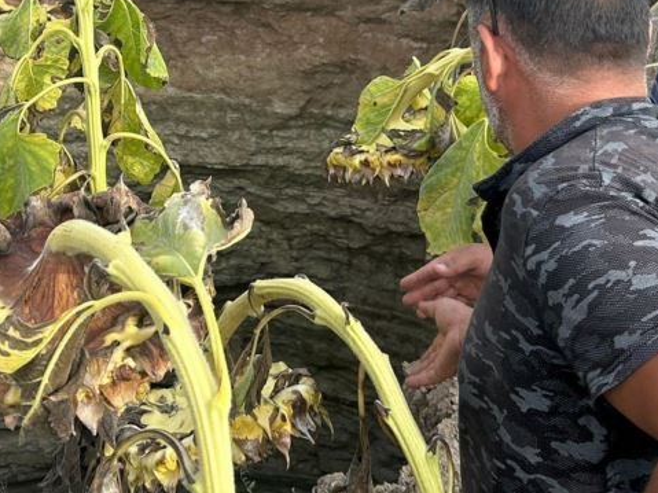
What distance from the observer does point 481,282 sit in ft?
6.77

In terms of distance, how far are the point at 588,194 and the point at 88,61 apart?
1.53 meters

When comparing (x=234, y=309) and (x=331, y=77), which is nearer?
(x=234, y=309)

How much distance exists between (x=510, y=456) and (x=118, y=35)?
173cm

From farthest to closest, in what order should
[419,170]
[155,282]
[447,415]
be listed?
[419,170], [447,415], [155,282]

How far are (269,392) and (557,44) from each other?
101 centimetres

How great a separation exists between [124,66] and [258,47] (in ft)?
13.3

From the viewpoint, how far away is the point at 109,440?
8.24ft

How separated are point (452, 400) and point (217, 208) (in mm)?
1461

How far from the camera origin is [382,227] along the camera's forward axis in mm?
6956

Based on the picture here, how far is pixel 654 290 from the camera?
1.35 m

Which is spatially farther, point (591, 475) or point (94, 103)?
point (94, 103)

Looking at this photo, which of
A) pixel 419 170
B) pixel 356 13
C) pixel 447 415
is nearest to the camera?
pixel 447 415

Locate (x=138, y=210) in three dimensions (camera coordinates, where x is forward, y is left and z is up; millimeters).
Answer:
(1620, 269, 50)

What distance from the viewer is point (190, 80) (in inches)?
276

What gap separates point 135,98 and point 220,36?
3998 millimetres

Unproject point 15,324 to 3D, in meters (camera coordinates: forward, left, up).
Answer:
(1.32, 0.36, -0.09)

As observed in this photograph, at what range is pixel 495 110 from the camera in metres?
1.70

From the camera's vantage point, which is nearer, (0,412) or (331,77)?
(0,412)

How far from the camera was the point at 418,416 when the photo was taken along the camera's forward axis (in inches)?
108

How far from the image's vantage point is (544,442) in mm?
1613

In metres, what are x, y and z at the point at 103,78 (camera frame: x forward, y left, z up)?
(3.15, 0.62, 0.46)

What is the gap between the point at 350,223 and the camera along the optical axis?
7.07 m
